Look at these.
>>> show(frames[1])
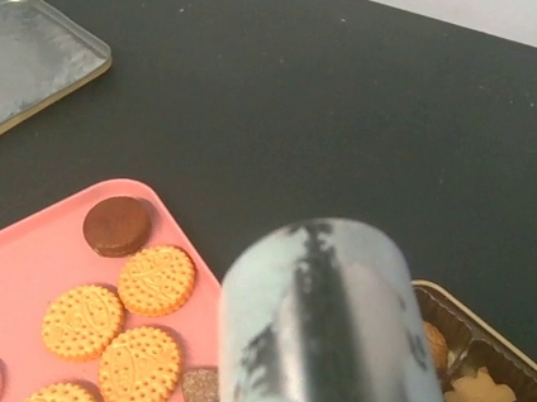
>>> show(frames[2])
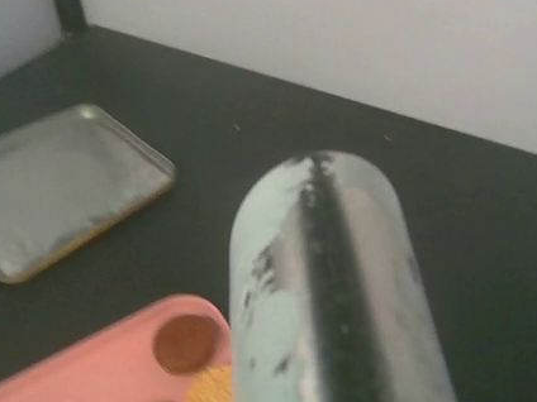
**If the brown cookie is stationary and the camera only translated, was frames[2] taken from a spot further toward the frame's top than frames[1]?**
yes

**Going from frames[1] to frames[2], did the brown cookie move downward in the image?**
yes

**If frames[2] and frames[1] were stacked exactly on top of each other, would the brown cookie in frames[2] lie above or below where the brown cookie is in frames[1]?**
below

